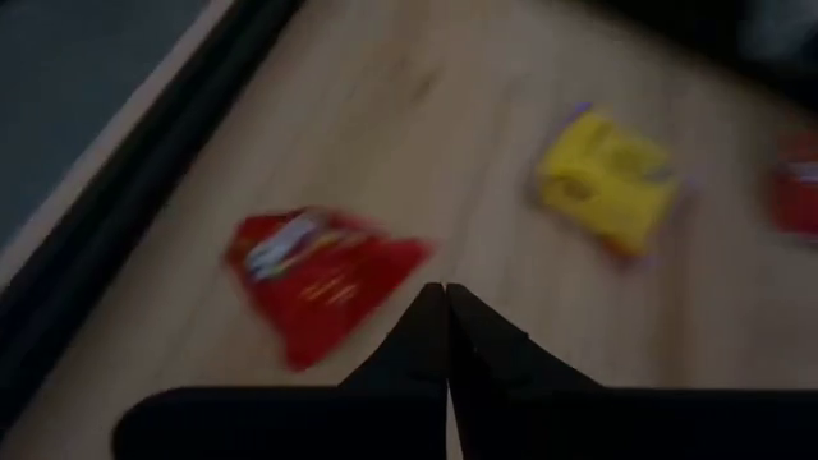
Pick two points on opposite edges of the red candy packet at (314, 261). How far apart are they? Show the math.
Actual size ≈ 6.4 cm
Edges: (267, 213), (367, 315)
Size in pixels = sqrt((367 - 267)^2 + (315 - 213)^2) = 143 px
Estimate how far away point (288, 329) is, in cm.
16.8
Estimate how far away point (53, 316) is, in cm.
15.2
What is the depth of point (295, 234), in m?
0.18
